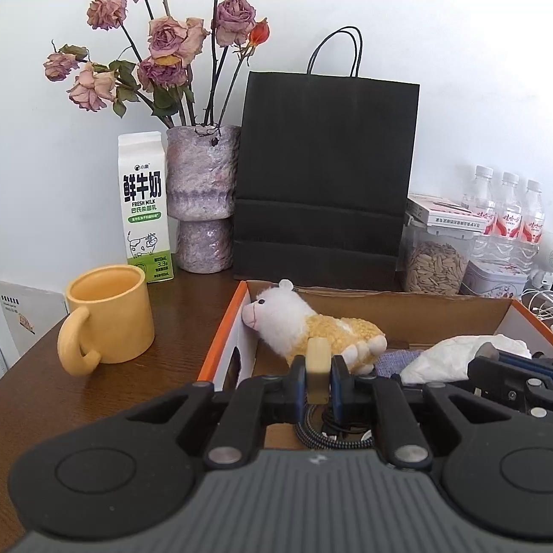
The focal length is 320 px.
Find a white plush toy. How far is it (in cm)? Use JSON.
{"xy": [283, 319], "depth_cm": 27.2}
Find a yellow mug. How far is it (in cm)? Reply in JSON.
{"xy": [109, 323], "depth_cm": 25.8}
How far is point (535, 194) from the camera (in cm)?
49.4
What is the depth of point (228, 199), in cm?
46.4
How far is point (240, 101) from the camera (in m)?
0.474
